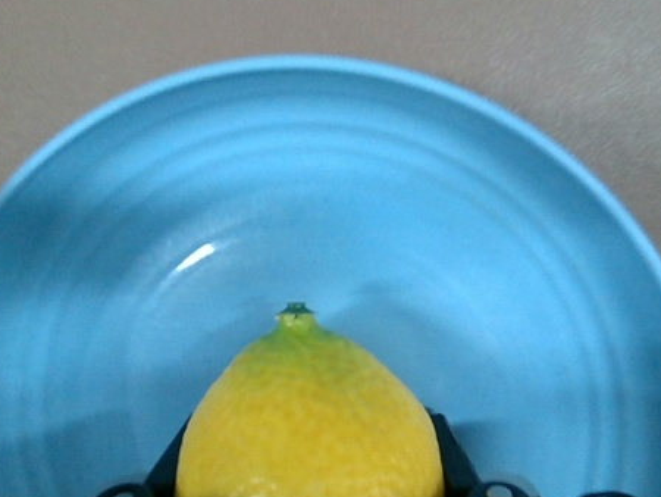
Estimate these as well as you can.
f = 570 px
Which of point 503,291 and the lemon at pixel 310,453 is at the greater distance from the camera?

Point 503,291

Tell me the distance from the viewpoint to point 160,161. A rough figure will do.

15 cm

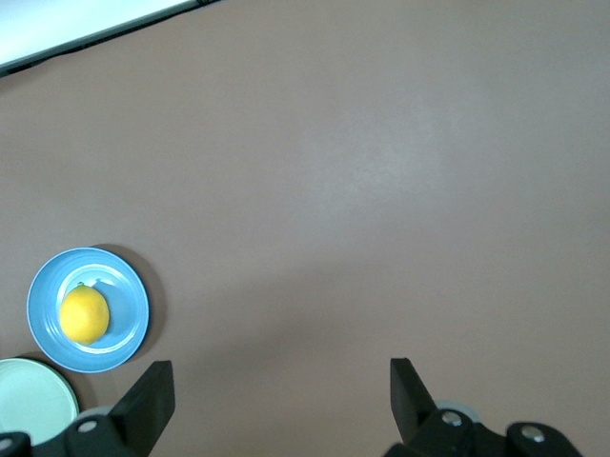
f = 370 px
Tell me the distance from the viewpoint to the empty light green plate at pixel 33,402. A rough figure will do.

60 cm

